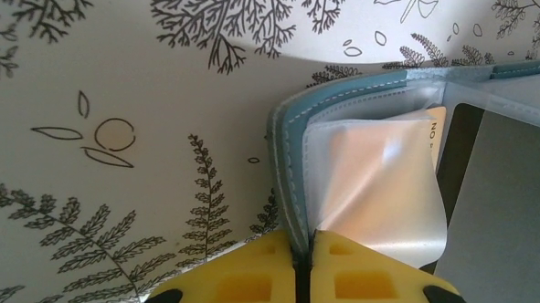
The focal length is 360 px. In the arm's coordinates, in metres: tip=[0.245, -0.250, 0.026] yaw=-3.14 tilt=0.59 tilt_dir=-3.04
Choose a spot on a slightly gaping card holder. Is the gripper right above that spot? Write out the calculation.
Slightly gaping card holder: at (486, 214)
Going straight down, the gripper lands at: (276, 221)
Offset right in the image ~ 0.060 m
Offset up in the image ~ -0.005 m
Image right, in the arm's axes = (cos(yaw), sin(yaw)) = (cos(-3.14), sin(-3.14)) = (-1.000, -0.002)
Image up, in the arm's axes = (-sin(yaw), cos(yaw)) = (0.002, -1.000)
Move = offset right * image right + offset up * image up = 0.060 * (-1.000, -0.002) + (-0.005) * (0.002, -1.000) = (-0.060, 0.005) m
New position = tip + move = (0.245, -0.250) + (-0.060, 0.005) = (0.185, -0.245) m
Length of the move = sqrt((-0.060)**2 + 0.005**2) = 0.060 m
Lined up (within 0.02 m)? 0.060 >= 0.02, so no
